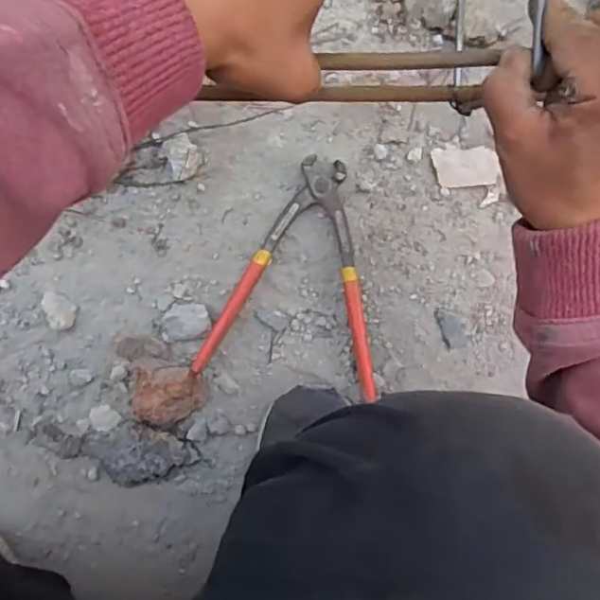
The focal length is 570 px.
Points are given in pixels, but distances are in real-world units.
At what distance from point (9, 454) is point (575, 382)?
501 millimetres

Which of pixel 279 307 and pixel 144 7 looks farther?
pixel 279 307

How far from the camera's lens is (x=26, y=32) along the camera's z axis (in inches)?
6.39

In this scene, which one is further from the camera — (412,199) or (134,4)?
(412,199)

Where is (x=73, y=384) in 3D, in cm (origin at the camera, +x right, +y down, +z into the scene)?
(-21.3, 8.0, 54.0)

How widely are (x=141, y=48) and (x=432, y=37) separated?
380 mm

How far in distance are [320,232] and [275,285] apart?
62 millimetres

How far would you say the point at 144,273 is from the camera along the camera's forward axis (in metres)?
0.53

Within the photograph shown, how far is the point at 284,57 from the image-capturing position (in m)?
0.25

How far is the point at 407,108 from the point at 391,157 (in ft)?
0.15

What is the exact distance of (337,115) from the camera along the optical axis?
514mm

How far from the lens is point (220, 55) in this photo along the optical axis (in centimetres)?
23.3

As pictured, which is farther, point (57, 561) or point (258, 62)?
point (57, 561)

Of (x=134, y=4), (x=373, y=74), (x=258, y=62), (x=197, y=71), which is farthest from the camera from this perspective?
(x=373, y=74)

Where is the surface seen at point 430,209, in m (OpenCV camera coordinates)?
(0.118, -0.082, 0.518)

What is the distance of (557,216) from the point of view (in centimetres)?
26.7

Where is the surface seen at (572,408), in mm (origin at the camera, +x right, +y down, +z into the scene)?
(137, 55, 289)

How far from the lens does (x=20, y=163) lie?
0.18 metres

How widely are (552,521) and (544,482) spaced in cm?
1.1

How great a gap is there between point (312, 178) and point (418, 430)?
34.4 cm

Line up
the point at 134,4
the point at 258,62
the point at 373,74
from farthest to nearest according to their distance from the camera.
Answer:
the point at 373,74, the point at 258,62, the point at 134,4

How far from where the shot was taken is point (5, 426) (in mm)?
546

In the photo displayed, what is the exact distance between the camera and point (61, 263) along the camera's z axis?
530mm
